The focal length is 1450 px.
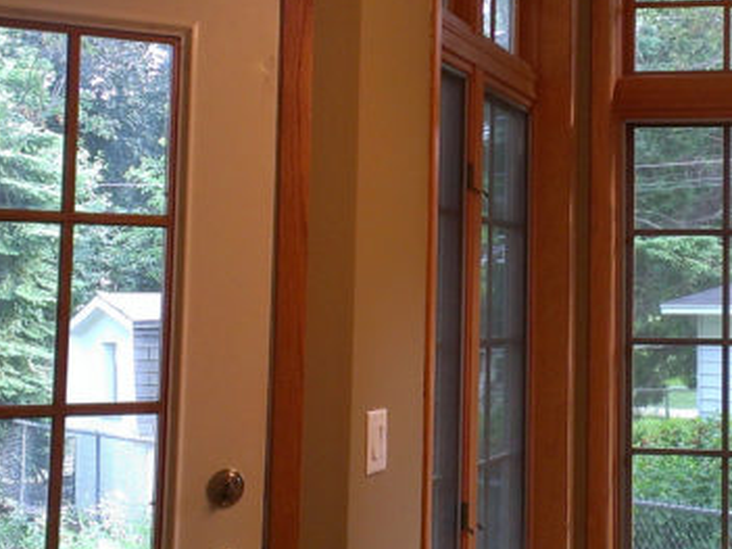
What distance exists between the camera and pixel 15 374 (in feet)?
7.60

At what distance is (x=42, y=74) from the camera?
2336mm

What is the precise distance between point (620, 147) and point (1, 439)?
8.34ft

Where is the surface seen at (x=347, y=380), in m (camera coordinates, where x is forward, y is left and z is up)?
(2.63, 0.03, -0.19)

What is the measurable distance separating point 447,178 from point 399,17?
2.38 ft

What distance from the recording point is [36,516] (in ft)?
7.66

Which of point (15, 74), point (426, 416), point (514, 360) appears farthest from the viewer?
point (514, 360)

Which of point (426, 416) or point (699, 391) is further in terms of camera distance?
point (699, 391)

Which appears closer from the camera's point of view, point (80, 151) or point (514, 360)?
point (80, 151)

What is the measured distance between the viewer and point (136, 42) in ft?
7.94

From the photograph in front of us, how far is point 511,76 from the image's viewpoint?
3960 mm

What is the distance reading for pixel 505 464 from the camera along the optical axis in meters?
4.07

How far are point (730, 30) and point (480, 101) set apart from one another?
1.07 metres

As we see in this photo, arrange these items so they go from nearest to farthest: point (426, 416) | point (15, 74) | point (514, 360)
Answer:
point (15, 74) < point (426, 416) < point (514, 360)

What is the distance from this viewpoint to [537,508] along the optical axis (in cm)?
428

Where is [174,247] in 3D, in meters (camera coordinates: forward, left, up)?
(2.45, 0.31, 0.05)

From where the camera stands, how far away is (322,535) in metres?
2.62

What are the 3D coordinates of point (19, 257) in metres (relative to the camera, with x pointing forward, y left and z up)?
(2.32, 0.53, 0.03)

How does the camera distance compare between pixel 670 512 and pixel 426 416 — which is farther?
pixel 670 512

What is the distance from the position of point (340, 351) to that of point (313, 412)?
117 mm

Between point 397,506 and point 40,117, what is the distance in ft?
3.57

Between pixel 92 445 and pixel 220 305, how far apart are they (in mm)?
304

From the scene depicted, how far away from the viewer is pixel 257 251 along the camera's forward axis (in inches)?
99.6
